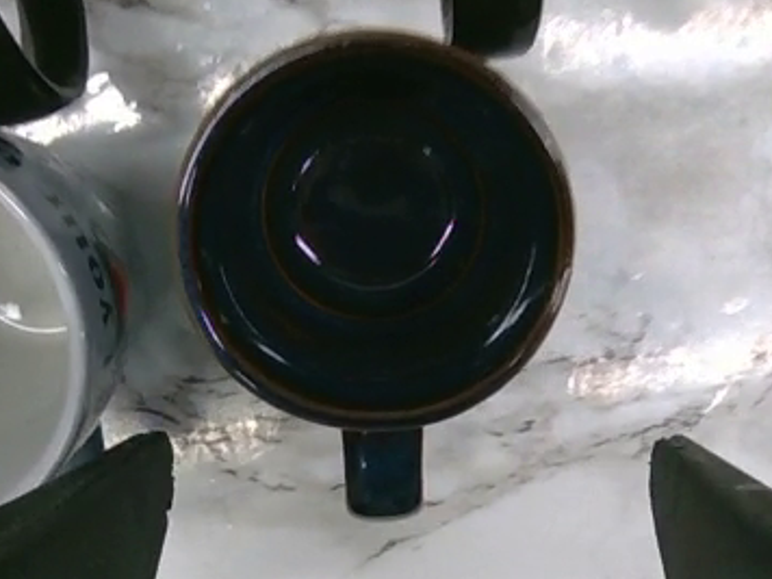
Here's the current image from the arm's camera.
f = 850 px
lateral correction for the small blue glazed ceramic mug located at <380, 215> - Left 0.9 cm.
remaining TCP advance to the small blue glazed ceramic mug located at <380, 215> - 6.9 cm.
